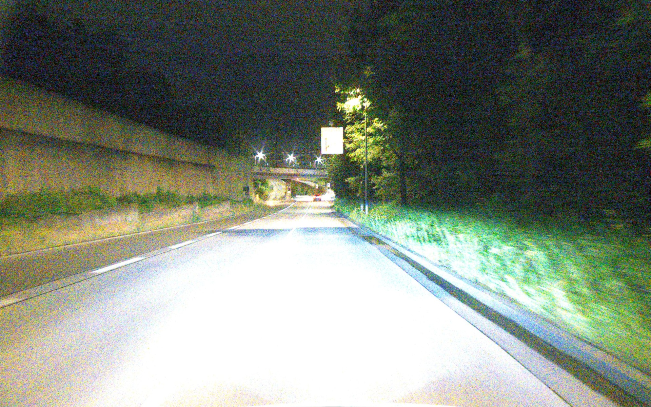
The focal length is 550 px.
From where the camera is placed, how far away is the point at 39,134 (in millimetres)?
23477

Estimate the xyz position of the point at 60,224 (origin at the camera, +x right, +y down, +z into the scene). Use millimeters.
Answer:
(-10086, 870, 20415)

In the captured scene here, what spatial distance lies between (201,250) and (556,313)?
12254 millimetres

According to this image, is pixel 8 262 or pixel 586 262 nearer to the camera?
pixel 586 262

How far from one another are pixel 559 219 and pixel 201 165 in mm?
48111

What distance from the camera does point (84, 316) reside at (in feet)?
23.8

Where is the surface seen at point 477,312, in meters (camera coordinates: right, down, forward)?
(2.06, 1.51, 7.69)

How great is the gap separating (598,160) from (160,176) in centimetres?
3485

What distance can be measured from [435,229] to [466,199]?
2.75 metres

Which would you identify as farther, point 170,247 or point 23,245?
point 170,247

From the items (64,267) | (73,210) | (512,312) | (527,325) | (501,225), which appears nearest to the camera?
(527,325)

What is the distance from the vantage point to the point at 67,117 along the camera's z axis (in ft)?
86.2

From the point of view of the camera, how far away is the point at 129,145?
34756 millimetres

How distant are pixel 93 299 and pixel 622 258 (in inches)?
315

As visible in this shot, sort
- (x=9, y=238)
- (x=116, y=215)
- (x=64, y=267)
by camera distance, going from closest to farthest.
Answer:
(x=64, y=267) → (x=9, y=238) → (x=116, y=215)

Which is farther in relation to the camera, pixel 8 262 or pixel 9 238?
pixel 9 238

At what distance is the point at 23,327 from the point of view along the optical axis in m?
6.60

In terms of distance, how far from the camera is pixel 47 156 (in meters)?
23.8

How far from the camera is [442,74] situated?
66.1 ft

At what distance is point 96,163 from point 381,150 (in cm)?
1746

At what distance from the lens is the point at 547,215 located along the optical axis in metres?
10.3

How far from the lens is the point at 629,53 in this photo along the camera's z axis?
7492 mm

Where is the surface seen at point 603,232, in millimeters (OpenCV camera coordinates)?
(4828, 551, 9695)
